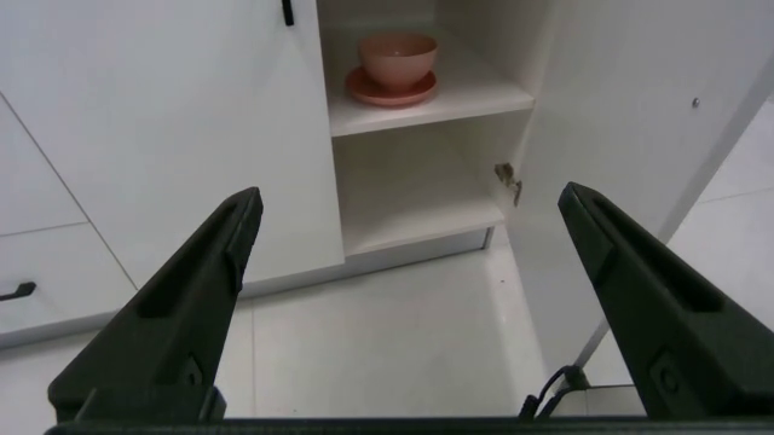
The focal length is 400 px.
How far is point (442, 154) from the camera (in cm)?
101.5
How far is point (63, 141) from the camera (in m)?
0.520
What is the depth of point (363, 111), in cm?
66.3
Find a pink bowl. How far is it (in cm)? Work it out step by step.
Position in the image: (396, 64)
Edges: (362, 62), (433, 62)
Apparent span = 433 - 362 = 71 px
True span ~ 12.3 cm
Distance = focal length * true span / apparent span = 400 * 12.3 / 71 = 69.3 cm
